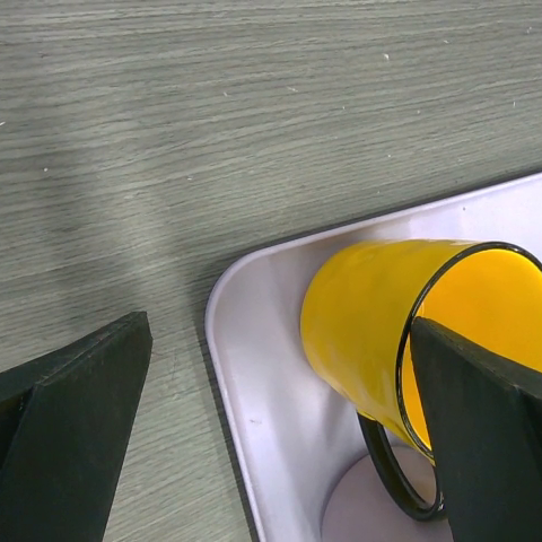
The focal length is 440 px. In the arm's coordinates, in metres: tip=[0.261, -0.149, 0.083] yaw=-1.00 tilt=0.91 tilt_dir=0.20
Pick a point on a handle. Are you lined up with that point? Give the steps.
Handle: pixel (402, 491)
Going straight down, the gripper lands at: (221, 301)
Gap right in the image ≈ 0.067 m
Gap up in the image ≈ -0.082 m
Image right, in the arm's axes = (cos(yaw), sin(yaw)) = (cos(-1.00), sin(-1.00)) = (0.540, -0.841)
Image up, in the arm's axes = (-sin(yaw), cos(yaw)) = (0.841, 0.540)
Move = gap right * image right + gap up * image up = 0.067 * (0.540, -0.841) + (-0.082) * (0.841, 0.540) = (-0.033, -0.101) m
Target = tip + move = (0.261, -0.149) + (-0.033, -0.101) = (0.228, -0.250) m
Length of the move = sqrt((-0.033)^2 + (-0.101)^2) = 0.106 m
Lined up (within 0.02 m)? 0.106 >= 0.02, so no
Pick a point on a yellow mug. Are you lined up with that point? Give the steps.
Yellow mug: pixel (487, 290)
Going straight down, the gripper lands at: (221, 301)
Gap right in the image ≈ 0.108 m
Gap up in the image ≈ 0.007 m
Image right, in the arm's axes = (cos(yaw), sin(yaw)) = (cos(-1.00), sin(-1.00)) = (0.540, -0.841)
Image up, in the arm's axes = (-sin(yaw), cos(yaw)) = (0.841, 0.540)
Move = gap right * image right + gap up * image up = 0.108 * (0.540, -0.841) + 0.007 * (0.841, 0.540) = (0.064, -0.087) m
Target = tip + move = (0.261, -0.149) + (0.064, -0.087) = (0.325, -0.236) m
Length of the move = sqrt(0.064^2 + (-0.087)^2) = 0.108 m
Lined up (within 0.02 m)? 0.108 >= 0.02, so no
